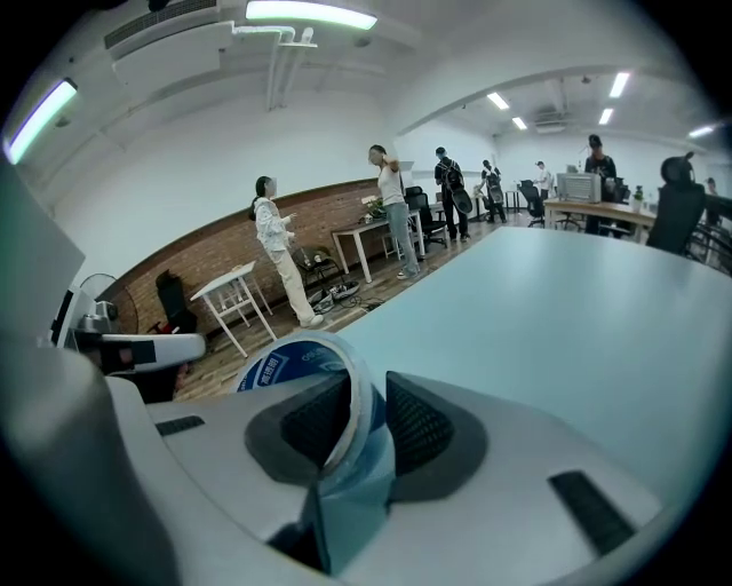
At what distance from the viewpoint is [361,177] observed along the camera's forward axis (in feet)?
8.101

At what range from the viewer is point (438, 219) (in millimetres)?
2877

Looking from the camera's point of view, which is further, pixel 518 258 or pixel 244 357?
pixel 244 357

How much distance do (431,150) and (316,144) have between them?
2.483 m

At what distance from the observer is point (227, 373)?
124.8cm

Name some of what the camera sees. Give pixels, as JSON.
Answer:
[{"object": "roll", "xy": [300, 361]}]

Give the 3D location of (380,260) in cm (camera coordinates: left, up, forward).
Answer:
(-21.6, 50.6, 293.5)

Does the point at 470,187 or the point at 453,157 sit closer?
the point at 453,157

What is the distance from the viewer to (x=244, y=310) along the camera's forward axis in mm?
2084

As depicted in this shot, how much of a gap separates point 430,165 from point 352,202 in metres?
2.009

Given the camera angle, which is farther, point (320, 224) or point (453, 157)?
point (453, 157)

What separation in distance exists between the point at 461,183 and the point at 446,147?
1.697 m

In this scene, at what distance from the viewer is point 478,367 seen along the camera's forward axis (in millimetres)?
126

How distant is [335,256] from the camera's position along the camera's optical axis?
8.877ft

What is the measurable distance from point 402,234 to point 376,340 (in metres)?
1.865

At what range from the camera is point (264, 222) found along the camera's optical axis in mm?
1295

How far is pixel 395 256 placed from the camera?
2.912 meters

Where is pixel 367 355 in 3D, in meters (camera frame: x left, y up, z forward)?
(0.000, -0.071, 0.180)
